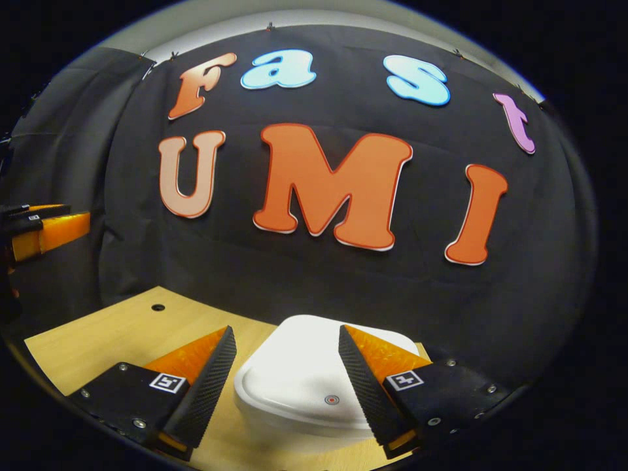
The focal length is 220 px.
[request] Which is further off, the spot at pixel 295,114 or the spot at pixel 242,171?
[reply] the spot at pixel 242,171
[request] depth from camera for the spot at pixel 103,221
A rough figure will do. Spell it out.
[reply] forty-four centimetres
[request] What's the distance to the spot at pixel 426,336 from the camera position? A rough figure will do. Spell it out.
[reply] fifty-three centimetres
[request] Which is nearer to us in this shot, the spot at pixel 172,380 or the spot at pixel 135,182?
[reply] the spot at pixel 172,380
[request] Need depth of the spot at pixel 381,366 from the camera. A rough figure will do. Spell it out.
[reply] nine centimetres
